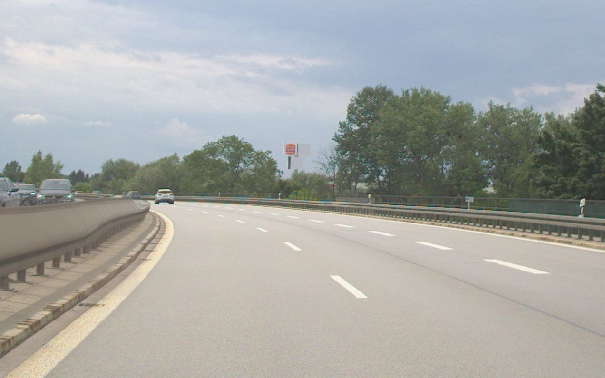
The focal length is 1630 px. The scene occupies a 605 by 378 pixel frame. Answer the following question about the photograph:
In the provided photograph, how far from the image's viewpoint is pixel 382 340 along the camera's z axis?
15945 millimetres

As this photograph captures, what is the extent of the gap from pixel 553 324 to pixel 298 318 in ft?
9.43

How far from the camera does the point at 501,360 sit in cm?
1405

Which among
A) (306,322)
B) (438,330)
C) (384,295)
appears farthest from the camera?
(384,295)

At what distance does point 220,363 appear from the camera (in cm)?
1380

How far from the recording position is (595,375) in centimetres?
1306

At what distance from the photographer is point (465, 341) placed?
1594 cm

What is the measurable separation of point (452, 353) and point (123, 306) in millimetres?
6413

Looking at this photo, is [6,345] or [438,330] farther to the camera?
[438,330]

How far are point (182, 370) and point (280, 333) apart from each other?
338cm

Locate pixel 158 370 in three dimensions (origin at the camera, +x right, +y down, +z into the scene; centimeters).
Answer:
(-118, 148, 1336)

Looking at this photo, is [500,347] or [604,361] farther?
[500,347]

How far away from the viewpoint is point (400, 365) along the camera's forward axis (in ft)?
45.2

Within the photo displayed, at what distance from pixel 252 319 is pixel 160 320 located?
105 centimetres

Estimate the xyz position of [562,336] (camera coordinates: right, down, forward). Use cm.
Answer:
(261, 147, 1634)

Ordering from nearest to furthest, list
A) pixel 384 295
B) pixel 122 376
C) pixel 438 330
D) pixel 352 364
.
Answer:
pixel 122 376
pixel 352 364
pixel 438 330
pixel 384 295

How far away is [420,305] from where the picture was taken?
66.9 ft

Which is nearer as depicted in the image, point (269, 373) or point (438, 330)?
point (269, 373)

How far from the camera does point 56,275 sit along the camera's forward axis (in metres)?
23.7

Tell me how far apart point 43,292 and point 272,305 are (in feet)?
9.51

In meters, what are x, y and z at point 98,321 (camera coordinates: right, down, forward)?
(-2.28, 1.47, 18.19)

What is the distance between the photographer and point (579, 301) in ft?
69.8

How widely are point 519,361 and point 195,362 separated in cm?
279
